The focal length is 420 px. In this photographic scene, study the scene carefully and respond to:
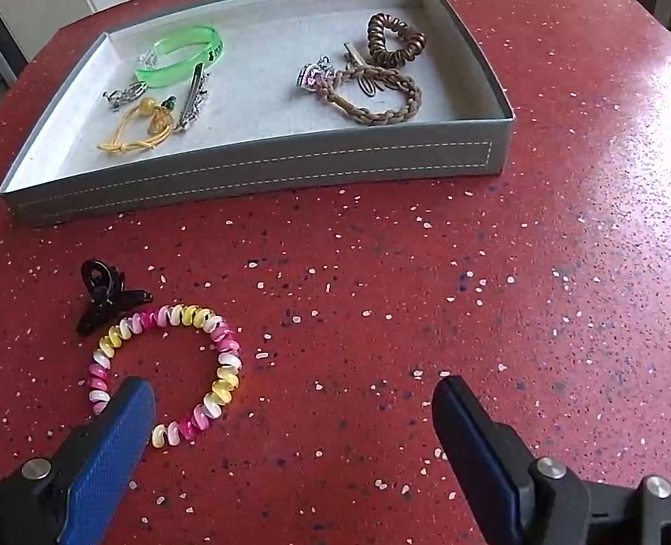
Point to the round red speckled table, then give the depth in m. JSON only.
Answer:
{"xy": [577, 284], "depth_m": 0.167}

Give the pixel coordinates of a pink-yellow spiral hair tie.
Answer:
[167, 370]

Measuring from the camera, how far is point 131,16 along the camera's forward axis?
0.40 meters

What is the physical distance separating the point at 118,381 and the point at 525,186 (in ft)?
0.71

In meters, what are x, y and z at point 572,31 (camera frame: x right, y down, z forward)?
(0.213, -0.206, 0.279)

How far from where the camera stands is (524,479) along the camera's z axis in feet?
0.23

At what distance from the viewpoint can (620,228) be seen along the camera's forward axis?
0.18m

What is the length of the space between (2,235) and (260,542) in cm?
26.3

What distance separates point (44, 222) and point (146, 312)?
12.0cm

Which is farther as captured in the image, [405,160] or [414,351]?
[405,160]

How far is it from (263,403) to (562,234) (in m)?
0.16

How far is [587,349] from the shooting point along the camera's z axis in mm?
152

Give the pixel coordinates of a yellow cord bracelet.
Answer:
(136, 127)

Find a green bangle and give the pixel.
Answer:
[180,55]

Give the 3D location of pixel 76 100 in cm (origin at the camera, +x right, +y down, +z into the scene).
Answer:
(-20.4, -14.0, 27.0)

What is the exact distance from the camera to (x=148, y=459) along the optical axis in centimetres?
14.7

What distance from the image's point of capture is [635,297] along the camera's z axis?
0.16 m

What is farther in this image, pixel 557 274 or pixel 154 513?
pixel 557 274

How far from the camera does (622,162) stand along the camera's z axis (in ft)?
0.66

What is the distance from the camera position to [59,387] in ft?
0.55

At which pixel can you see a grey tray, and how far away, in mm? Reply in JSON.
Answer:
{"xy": [249, 171], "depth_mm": 196}

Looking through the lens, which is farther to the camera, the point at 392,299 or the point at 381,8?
the point at 381,8
